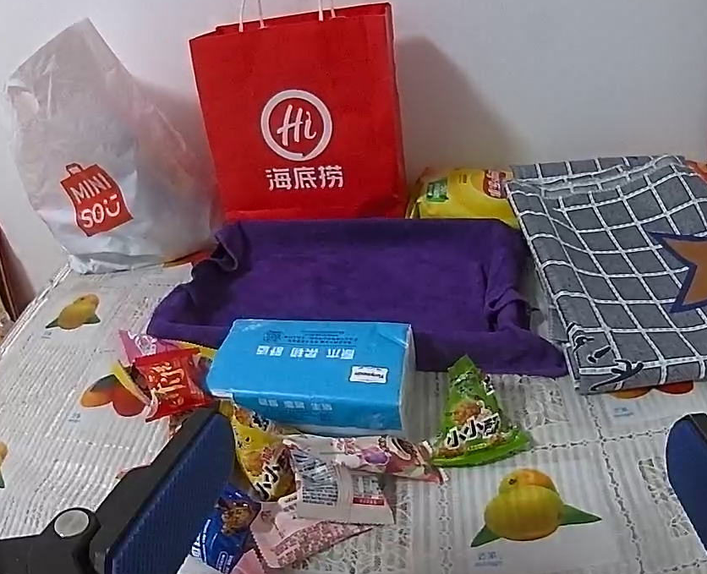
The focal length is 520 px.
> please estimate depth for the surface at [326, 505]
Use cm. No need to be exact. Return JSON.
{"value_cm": 32}
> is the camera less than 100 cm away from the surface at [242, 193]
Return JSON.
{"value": true}
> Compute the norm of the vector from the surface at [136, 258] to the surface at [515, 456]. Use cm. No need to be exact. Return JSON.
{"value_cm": 53}
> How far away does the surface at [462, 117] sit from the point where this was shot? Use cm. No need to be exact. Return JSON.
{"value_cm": 66}
